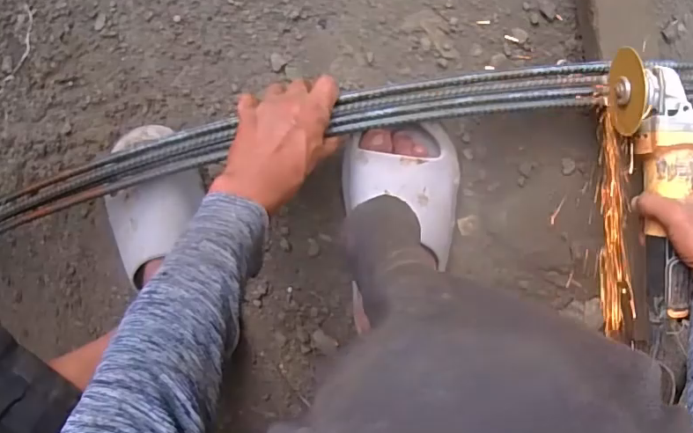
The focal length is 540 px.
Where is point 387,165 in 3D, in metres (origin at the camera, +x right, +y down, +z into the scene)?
(0.039, -0.050, 0.539)

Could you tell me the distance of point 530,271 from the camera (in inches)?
23.82

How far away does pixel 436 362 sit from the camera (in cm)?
11.3

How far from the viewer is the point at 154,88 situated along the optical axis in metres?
0.576

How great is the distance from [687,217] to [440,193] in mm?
245

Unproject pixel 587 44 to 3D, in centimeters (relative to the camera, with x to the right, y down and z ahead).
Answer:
(25.1, -20.0, 53.8)

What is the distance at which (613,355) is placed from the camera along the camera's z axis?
113 mm

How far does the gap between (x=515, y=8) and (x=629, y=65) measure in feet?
0.539

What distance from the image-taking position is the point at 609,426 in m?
0.092

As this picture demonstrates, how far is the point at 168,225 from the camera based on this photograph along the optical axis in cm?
54.4

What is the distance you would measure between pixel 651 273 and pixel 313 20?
44.7 cm

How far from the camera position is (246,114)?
483 mm

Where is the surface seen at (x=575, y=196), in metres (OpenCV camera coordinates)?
(0.256, -0.028, 0.576)

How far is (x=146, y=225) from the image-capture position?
1.795 ft

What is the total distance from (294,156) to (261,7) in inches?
8.43

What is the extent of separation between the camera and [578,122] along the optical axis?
57.0cm
